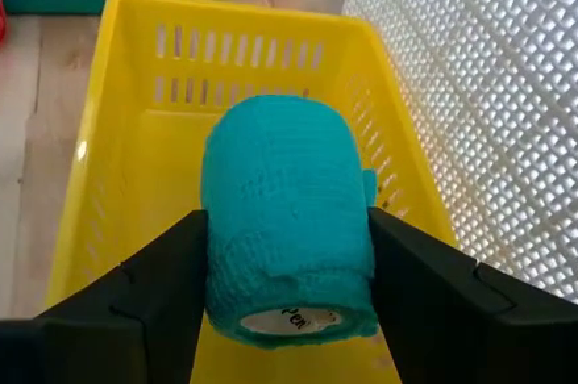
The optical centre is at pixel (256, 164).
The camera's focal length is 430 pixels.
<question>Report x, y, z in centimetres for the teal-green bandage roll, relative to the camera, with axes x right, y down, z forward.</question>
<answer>(0.8, 1.0, 9.2)</answer>
